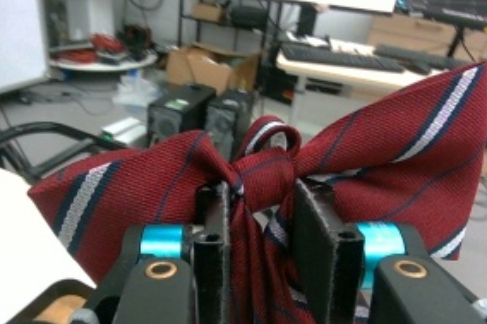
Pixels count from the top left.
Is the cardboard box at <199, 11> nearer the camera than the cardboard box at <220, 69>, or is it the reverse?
the cardboard box at <220, 69>

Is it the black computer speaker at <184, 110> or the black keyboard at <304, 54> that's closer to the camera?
the black keyboard

